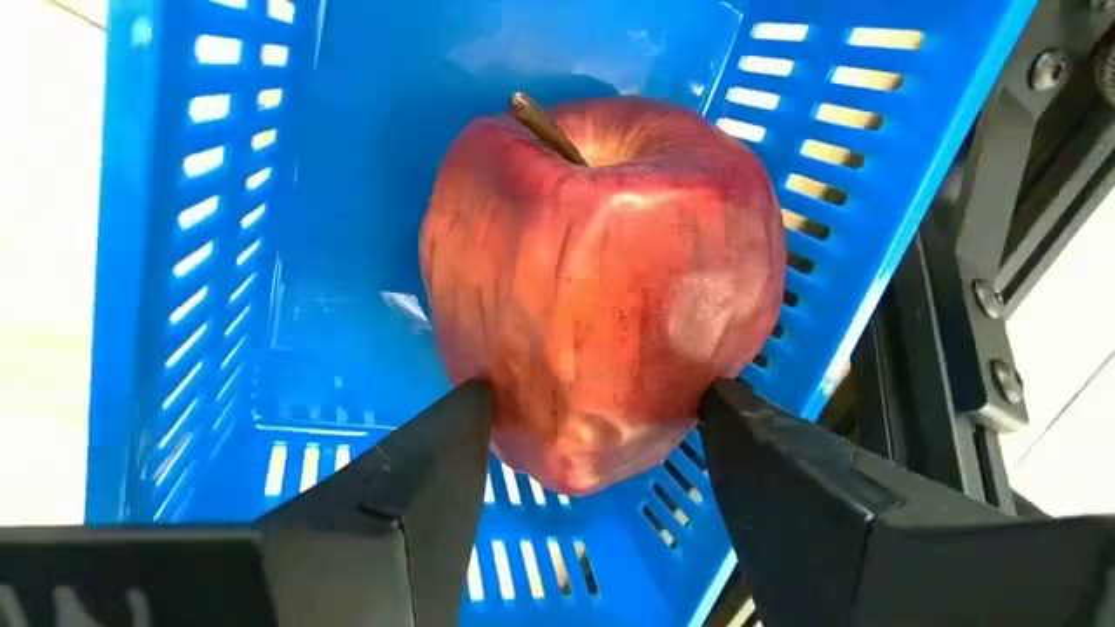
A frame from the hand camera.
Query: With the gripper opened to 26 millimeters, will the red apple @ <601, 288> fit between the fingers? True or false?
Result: False
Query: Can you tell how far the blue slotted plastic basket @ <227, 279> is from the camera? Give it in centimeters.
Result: Close to 12.9 centimeters.
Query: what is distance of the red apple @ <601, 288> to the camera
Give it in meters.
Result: Depth: 0.088 meters.
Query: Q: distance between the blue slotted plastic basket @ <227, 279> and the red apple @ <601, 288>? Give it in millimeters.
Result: Somewhere around 91 millimeters.
